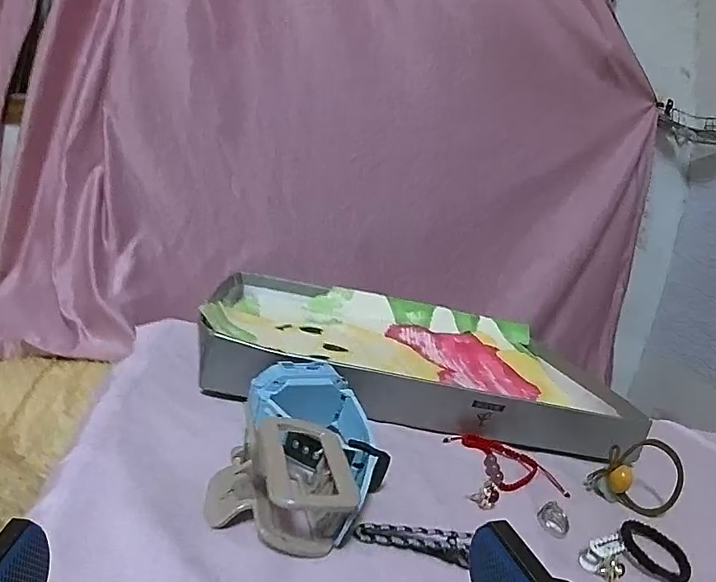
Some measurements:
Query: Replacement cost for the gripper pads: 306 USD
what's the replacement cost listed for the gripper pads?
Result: The gripper pads cost 306 USD to replace.
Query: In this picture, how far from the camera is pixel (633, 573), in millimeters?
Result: 215
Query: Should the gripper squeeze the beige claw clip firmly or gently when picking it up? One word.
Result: Gently
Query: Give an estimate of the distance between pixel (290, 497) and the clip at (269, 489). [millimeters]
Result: 8
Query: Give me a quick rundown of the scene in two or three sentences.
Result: A shallow grey box holding painted paper sits on a pale pink cloth, with a pink curtain hung behind it. In front are a beige claw clip against a light blue object, a dark braided cord, a red string bracelet, a clear gem-like piece and a couple of hair ties. The tips of a gripper show at the bottom edge.
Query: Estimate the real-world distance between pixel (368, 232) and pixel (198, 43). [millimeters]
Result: 575
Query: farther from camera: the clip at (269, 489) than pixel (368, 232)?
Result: no
